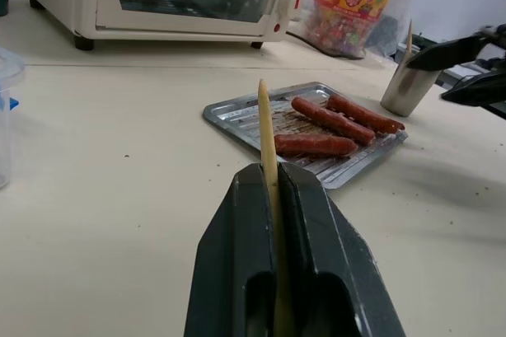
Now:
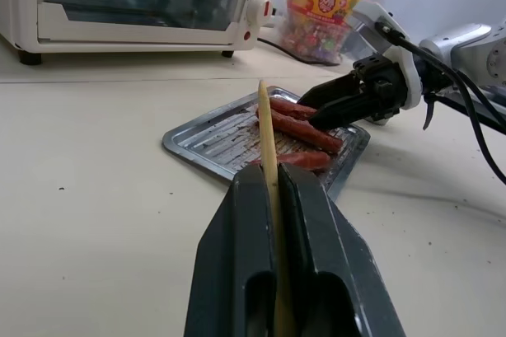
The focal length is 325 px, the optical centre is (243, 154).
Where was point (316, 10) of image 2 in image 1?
[342, 4]
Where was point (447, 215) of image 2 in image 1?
[469, 201]
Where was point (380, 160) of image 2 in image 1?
[404, 148]
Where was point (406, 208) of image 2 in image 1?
[429, 192]
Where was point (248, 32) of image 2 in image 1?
[278, 24]
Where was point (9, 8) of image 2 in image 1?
out of view
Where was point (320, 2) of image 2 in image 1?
out of view
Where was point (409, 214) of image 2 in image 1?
[432, 197]
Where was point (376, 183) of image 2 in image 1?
[400, 168]
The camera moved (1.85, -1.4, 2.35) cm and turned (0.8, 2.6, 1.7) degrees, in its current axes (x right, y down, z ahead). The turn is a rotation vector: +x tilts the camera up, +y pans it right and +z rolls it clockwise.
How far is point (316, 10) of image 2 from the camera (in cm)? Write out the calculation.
In image 1: (342, 4)
Lens distortion: small
With the camera's turn undone = (342, 4) rotated by (-0.8, -2.6, -1.7) degrees = (321, 9)
Disparity in x = 321 - 316 = 5 px, too small to triangulate
Depth by eye ~ 61.5 cm
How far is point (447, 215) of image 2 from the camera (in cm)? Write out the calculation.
In image 1: (469, 201)
Lens distortion: too large to triangulate
Depth by eye ~ 31.0 cm
